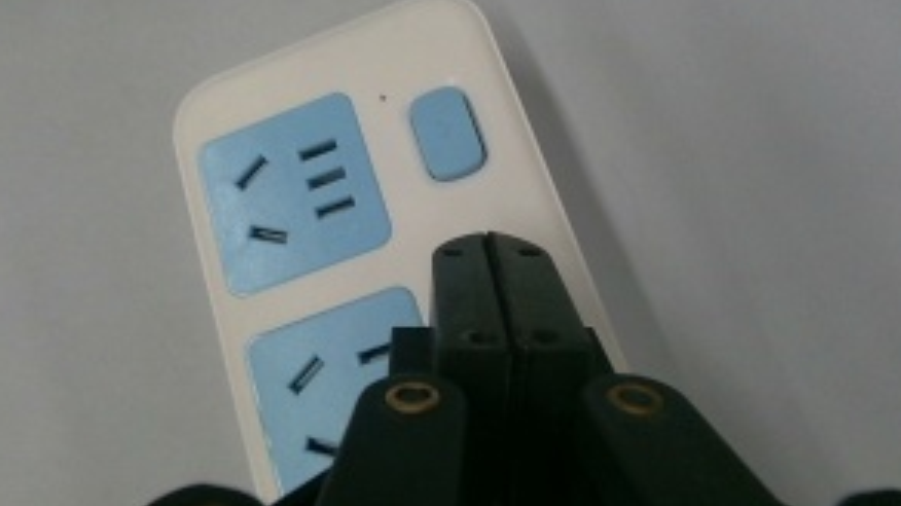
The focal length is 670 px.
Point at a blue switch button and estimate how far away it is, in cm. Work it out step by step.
Location: (448, 134)
Endpoints: (416, 145), (478, 124)
Size in the image = √((478 - 416)² + (145 - 124)²) = 65 px
True size ≈ 1.2 cm
Distance from the camera = focal length · true size / size in the image = 670 · 1.2 / 65 = 12.4 cm
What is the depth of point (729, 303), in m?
0.140
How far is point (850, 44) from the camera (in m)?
0.148
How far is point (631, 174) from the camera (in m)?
0.151
